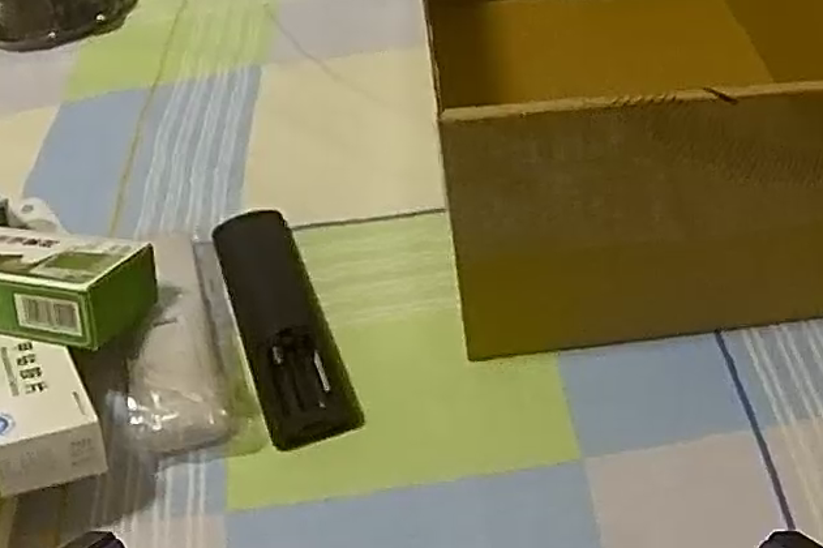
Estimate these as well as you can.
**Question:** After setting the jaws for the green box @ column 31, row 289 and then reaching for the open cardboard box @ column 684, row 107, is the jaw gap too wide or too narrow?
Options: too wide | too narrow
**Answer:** too narrow

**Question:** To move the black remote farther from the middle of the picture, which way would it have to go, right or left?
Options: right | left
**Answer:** left

